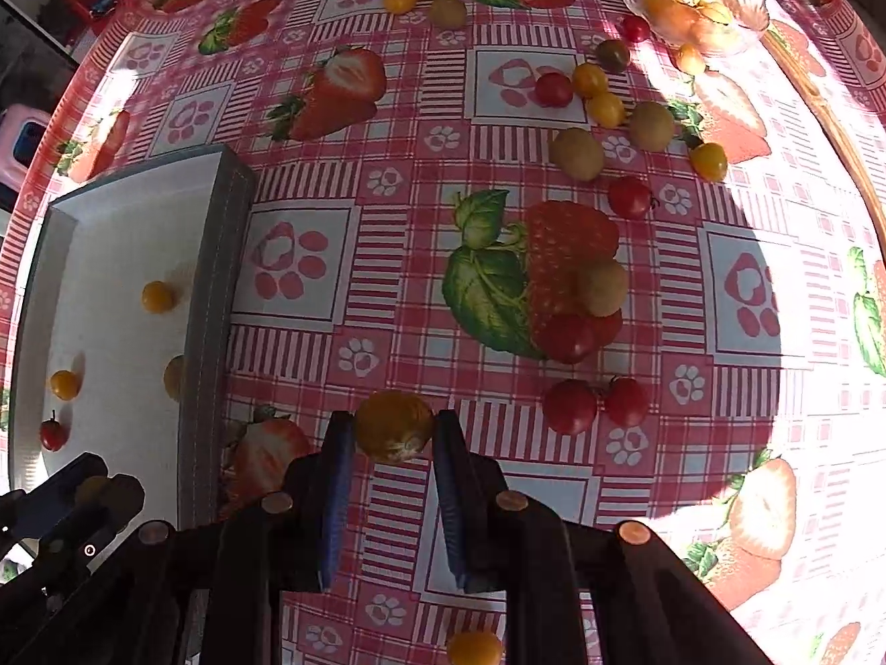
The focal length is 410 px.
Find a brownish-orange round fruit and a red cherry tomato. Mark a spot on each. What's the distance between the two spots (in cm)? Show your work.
Brownish-orange round fruit: pixel (392, 424), depth ≈ 11.4 cm
Red cherry tomato: pixel (570, 400), depth ≈ 14.9 cm
Offset across the image ≈ 7.0 cm
Depth offset = 14.9 − 11.4 = 3.5 cm
Distance = √(offset across the image² + depth offset²) = √(7.0² + 3.5²) = 7.8 cm
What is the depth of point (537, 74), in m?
0.206
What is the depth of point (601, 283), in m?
0.155
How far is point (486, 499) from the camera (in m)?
0.079
